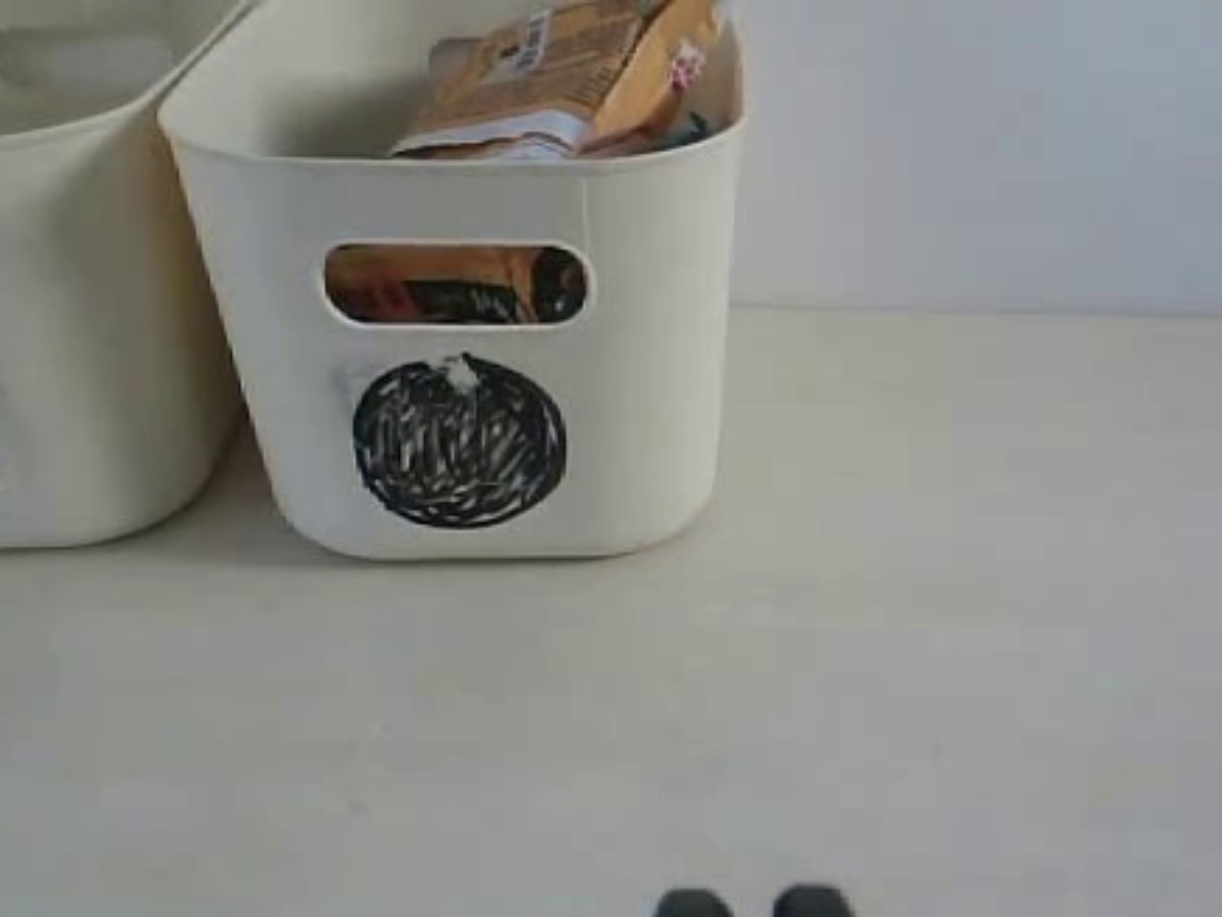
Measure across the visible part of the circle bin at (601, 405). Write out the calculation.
Actual size ≈ 15.6 cm
Opposite edges: (214, 280), (727, 280)
Apparent size = 727 - 214 = 513 px
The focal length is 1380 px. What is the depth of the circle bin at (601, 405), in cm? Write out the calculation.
Depth = focal length * actual size / apparent size = 1380 * 15.6 / 513 = 42.0 cm
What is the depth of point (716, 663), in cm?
44.3
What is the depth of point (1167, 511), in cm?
52.7
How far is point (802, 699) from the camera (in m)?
0.428
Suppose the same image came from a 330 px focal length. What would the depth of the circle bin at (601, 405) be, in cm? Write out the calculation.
Depth = focal length * actual size / apparent size = 330 * 15.6 / 513 = 10.0 cm
